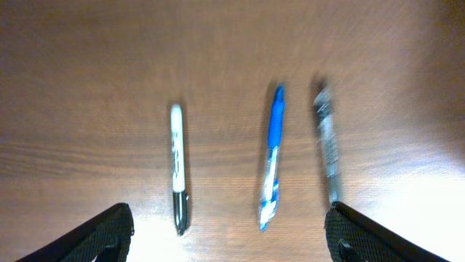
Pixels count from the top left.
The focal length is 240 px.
- If a robot mixed up left and right and fetched what it thought was the left one of the black pen near (x=179, y=195) and the blue pen near (x=270, y=193) in this image, which would it bring, the blue pen near (x=270, y=193) or the black pen near (x=179, y=195)?
- the blue pen
- An arm moving in from the image's right side grabs the first object it reaches horizontally. Which is it, the blue pen near (x=270, y=193) or the black pen near (x=179, y=195)?
- the blue pen
